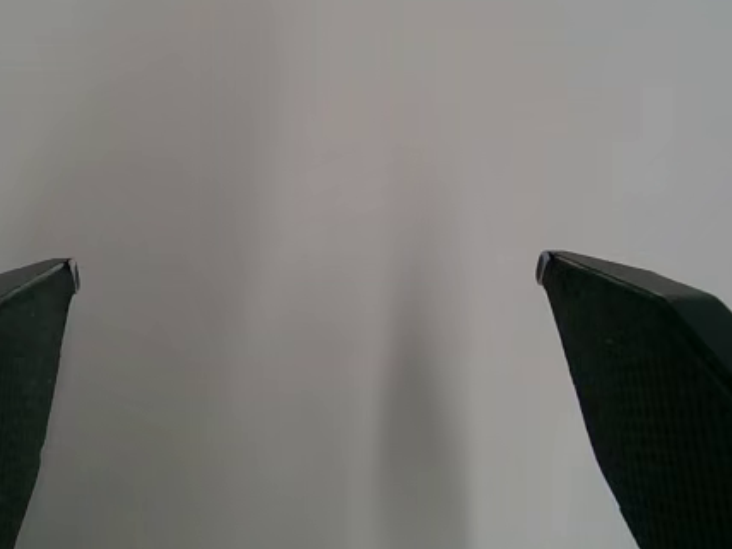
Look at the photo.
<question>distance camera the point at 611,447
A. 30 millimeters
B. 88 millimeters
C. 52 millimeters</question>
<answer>B</answer>
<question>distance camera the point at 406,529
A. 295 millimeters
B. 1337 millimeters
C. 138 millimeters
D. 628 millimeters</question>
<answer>C</answer>
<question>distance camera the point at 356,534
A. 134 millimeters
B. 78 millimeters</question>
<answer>A</answer>
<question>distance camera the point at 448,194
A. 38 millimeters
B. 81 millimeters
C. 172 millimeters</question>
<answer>C</answer>
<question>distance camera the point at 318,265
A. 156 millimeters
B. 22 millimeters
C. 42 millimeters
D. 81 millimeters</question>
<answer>A</answer>
